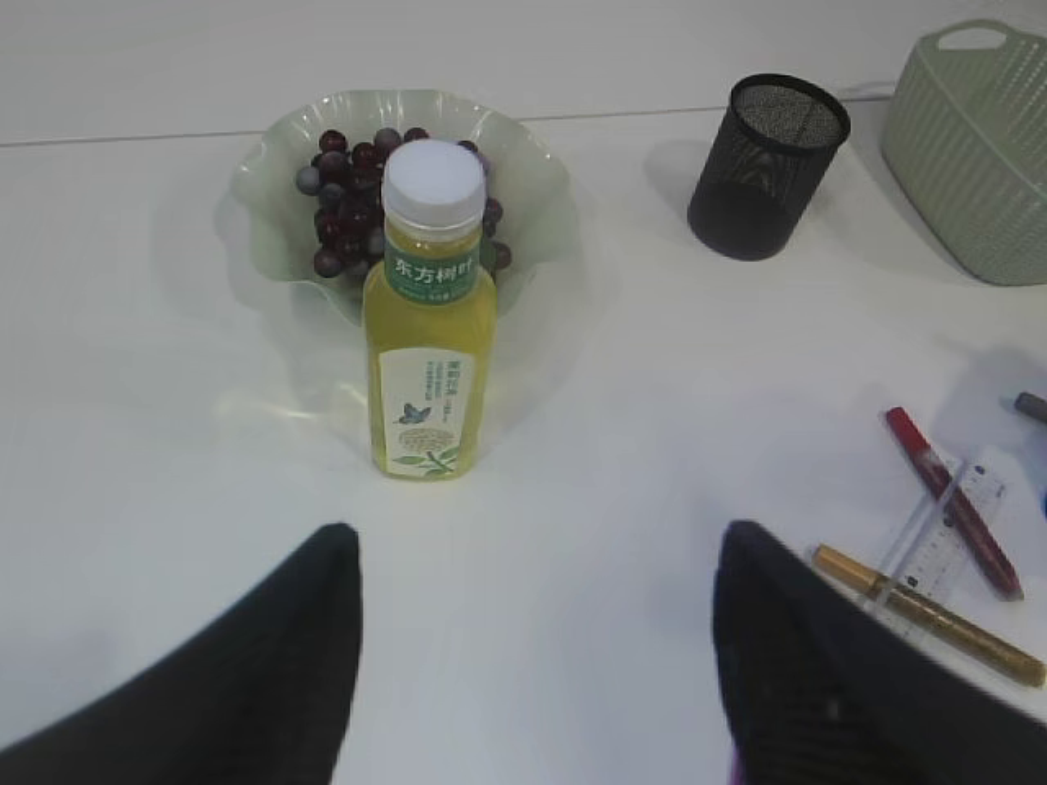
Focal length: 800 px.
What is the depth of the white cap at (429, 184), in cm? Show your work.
Actual size ≈ 3.9 cm
Endpoints: (383, 184), (485, 184)
Apparent size = 485 − 383 = 102 px
Distance from the camera = focal length × actual size ÷ apparent size = 800 × 3.9 ÷ 102 = 30.6 cm
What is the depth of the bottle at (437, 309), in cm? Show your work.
Actual size ≈ 5.9 cm
Endpoints: (363, 309), (494, 309)
Apparent size = 494 − 363 = 131 px
Distance from the camera = focal length × actual size ÷ apparent size = 800 × 5.9 ÷ 131 = 36.0 cm
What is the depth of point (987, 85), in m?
0.706
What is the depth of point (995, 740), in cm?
6.7
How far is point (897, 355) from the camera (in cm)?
56.3
